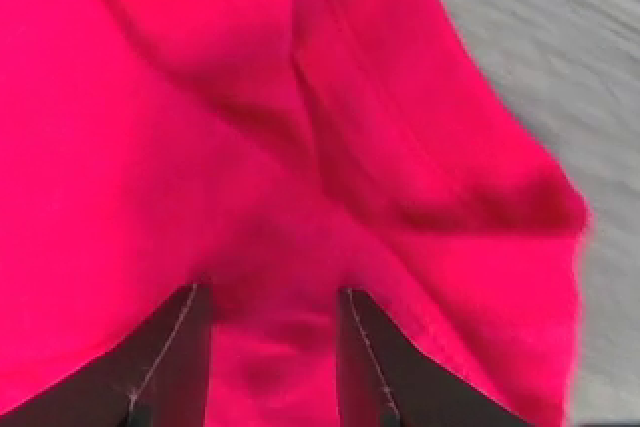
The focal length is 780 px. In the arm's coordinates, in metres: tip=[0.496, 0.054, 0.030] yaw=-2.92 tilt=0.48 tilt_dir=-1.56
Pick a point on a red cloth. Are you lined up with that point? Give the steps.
Red cloth: pixel (4, 70)
Going straight down, the gripper lands at: (266, 286)
Gap right in the picture ≈ -0.045 m
Gap up in the picture ≈ 0.044 m
Picture right, in the arm's axes = (cos(yaw), sin(yaw)) = (cos(-2.92), sin(-2.92)) = (-0.976, -0.220)
Picture up, in the arm's axes = (-sin(yaw), cos(yaw)) = (0.220, -0.976)
Move = gap right × picture right + gap up × picture up = -0.045 × (-0.976, -0.220) + 0.044 × (0.220, -0.976) = (0.054, -0.033) m
New position = tip + move = (0.496, 0.054) + (0.054, -0.033) = (0.550, 0.021) m
Length of the move = √(0.054² + (-0.033)²) = 0.063 m
Lined up (within 0.02 m)? 0.063 ≥ 0.02, so no
